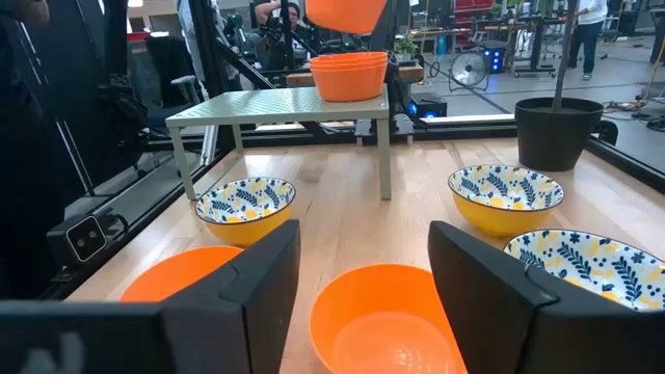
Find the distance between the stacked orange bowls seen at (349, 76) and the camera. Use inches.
about 18.7 inches
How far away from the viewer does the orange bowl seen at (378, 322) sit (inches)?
about 11.2 inches
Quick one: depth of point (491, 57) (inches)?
about 142.1 inches
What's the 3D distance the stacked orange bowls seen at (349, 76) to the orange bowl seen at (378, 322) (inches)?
about 13.0 inches
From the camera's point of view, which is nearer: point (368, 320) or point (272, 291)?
point (272, 291)
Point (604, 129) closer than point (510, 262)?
no
